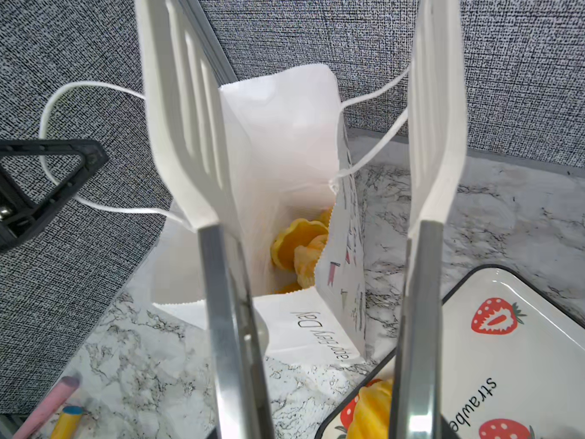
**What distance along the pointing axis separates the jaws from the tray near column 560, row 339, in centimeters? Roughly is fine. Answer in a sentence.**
The tray near column 560, row 339 lies ahead of the gripper tips, along the gripper axis, by 21cm.

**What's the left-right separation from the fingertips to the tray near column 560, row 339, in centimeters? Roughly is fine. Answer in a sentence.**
To line the gripper up with the tray near column 560, row 339, it needs to move 29cm right.

